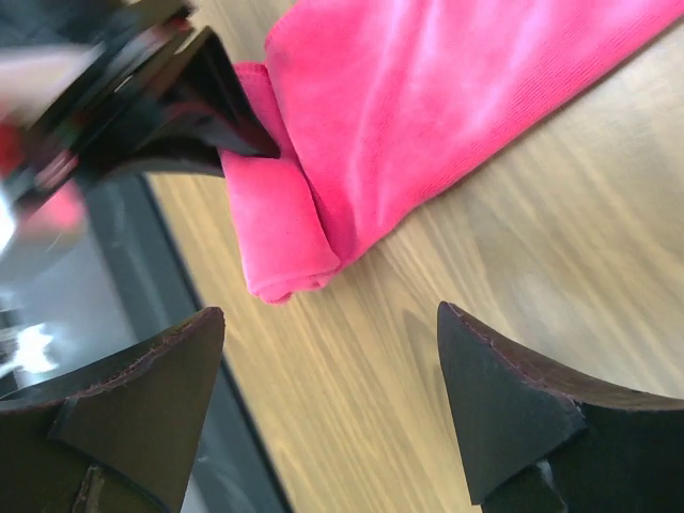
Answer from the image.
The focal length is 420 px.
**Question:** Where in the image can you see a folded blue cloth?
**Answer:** I can't spot any folded blue cloth.

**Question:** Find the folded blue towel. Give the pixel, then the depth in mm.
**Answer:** I can't find the folded blue towel in this picture.

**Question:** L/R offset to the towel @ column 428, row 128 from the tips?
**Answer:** Right 49 mm.

